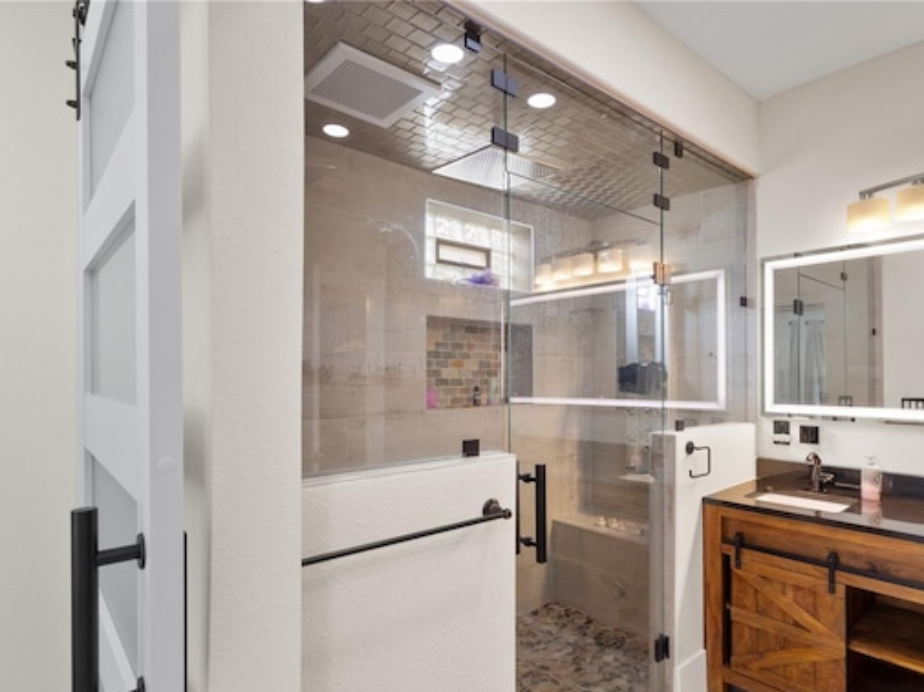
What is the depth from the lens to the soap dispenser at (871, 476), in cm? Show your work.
Edge pixels: (871, 456), (871, 502)
Real size parallel to the image plane ≈ 20.2 cm
Apparent size = 502 − 456 = 46 px
Focal length ≈ 530 px
Depth = focal length × real size / apparent size = 530 × 20.2 / 46 = 232.7 cm
